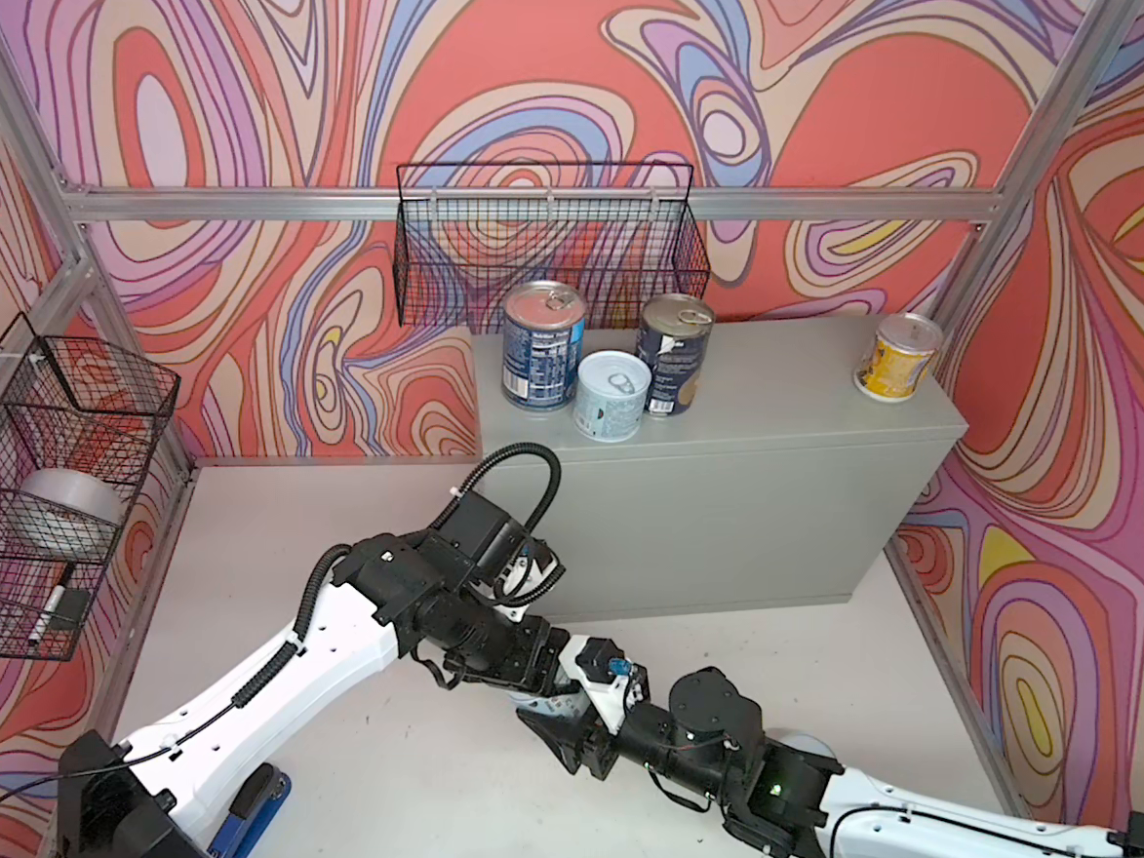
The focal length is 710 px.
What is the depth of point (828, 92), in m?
0.861
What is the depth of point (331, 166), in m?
0.918
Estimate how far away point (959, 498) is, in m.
1.029
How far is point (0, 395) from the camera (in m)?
0.765
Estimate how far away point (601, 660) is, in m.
0.611
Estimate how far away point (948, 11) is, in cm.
79.7
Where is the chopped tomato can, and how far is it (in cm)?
(675, 329), 73.1 cm
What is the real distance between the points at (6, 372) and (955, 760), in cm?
123.3
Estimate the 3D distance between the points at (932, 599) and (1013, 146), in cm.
62.6
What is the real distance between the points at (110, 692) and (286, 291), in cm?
62.5
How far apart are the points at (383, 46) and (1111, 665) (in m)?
1.064
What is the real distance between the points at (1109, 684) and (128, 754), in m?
0.956
